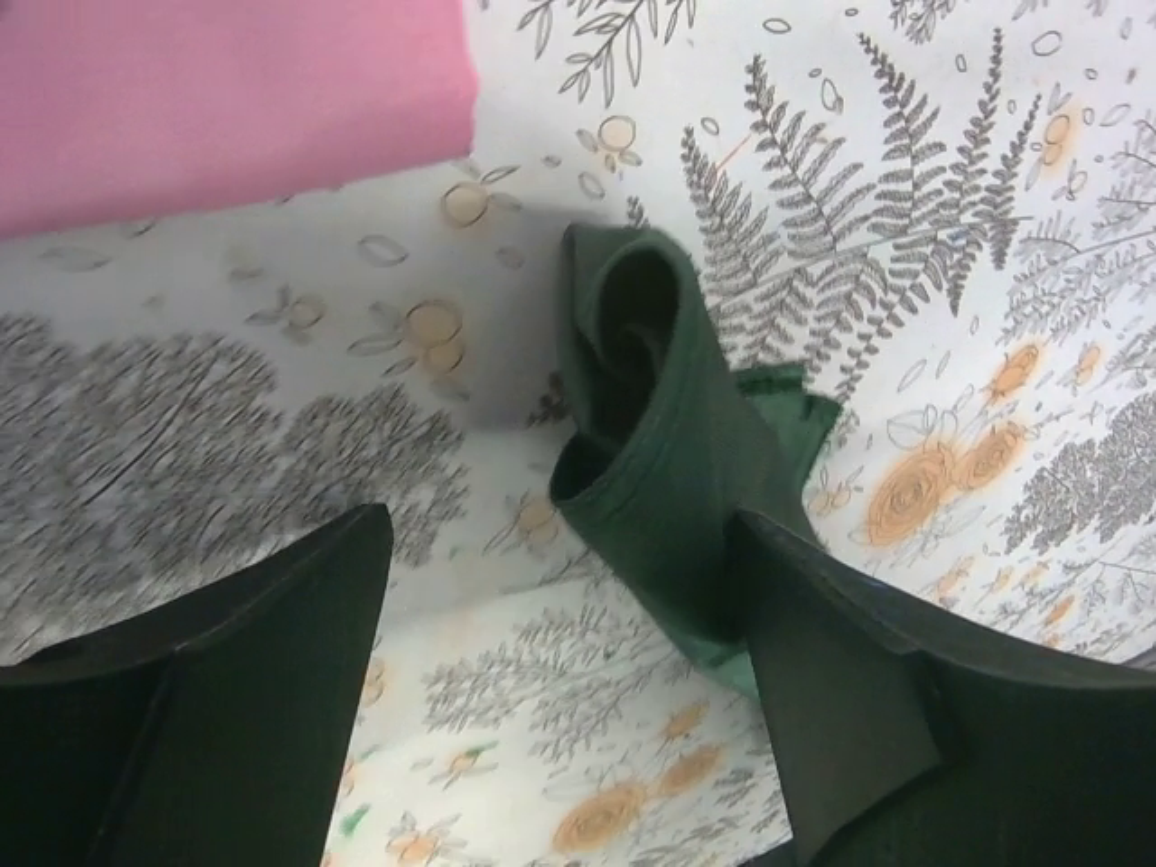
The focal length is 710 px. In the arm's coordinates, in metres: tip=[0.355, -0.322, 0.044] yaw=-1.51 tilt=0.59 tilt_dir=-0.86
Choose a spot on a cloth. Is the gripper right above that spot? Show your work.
Cloth: at (147, 109)
Going straight down, the gripper lands at: (508, 467)
Offset right in the image ≈ -0.056 m
Offset up in the image ≈ 0.081 m
Image right, in the arm's axes = (cos(yaw), sin(yaw)) = (cos(-1.51), sin(-1.51)) = (0.061, -0.998)
Image up, in the arm's axes = (-sin(yaw), cos(yaw)) = (0.998, 0.061)
Move = offset right × image right + offset up × image up = -0.056 × (0.061, -0.998) + 0.081 × (0.998, 0.061) = (0.077, 0.061) m
Goal = tip + move = (0.355, -0.322) + (0.077, 0.061) = (0.432, -0.261) m
Length of the move = √(0.077² + 0.061²) = 0.098 m
Lined up (within 0.02 m)? 0.098 ≥ 0.02, so no
